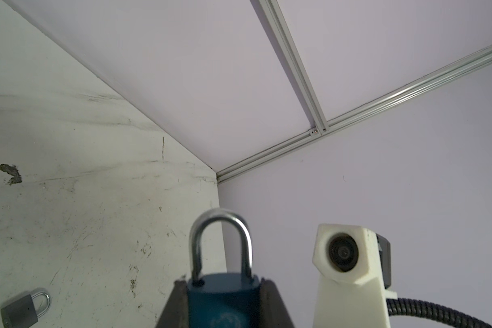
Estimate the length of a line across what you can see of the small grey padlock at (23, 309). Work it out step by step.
Real span ~ 3.3 cm
Edges: (17, 299), (33, 323)
Span in pixels = sqrt((33 - 17)**2 + (323 - 299)**2) = 29 px
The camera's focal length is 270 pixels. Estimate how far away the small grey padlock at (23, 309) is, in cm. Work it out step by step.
Distance = focal length * real span / span in pixels = 270 * 3.3 / 29 = 30.7 cm
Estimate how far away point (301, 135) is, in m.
0.891
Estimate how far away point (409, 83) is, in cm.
77.3
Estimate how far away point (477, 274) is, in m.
0.565
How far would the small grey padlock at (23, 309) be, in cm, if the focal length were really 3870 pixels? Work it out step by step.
Distance = focal length * real span / span in pixels = 3870 * 3.3 / 29 = 440.4 cm
